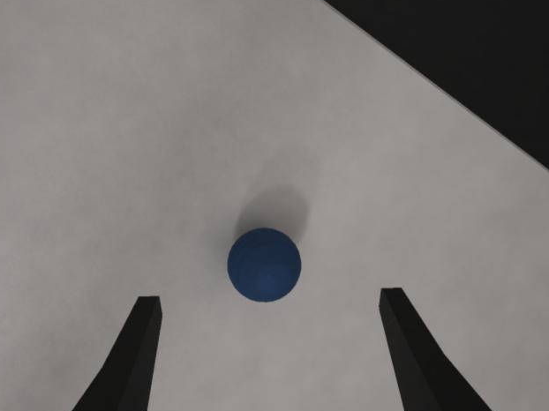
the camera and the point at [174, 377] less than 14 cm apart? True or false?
False
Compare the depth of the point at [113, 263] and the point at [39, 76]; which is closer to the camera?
point at [39, 76]
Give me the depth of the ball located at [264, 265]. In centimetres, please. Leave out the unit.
24.9
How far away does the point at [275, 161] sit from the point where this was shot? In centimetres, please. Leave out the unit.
27.6
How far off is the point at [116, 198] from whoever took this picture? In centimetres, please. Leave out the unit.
25.6
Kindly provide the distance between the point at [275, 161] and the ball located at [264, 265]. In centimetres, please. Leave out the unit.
6.1
